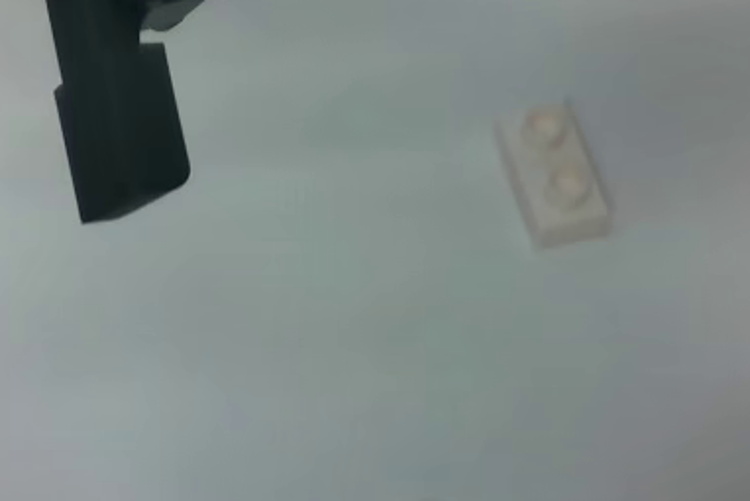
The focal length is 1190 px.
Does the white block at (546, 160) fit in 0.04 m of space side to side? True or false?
true

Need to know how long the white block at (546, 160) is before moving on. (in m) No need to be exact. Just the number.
0.03

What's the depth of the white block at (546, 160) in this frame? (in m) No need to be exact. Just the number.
0.27

